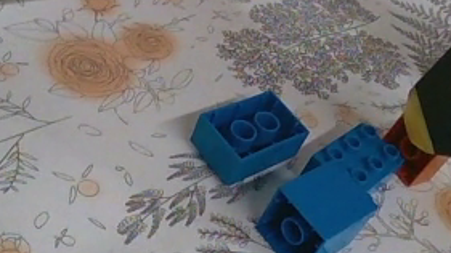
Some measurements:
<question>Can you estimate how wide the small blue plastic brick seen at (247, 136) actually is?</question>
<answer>36 mm.</answer>
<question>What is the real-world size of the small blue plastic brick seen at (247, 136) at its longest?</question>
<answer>52 mm.</answer>
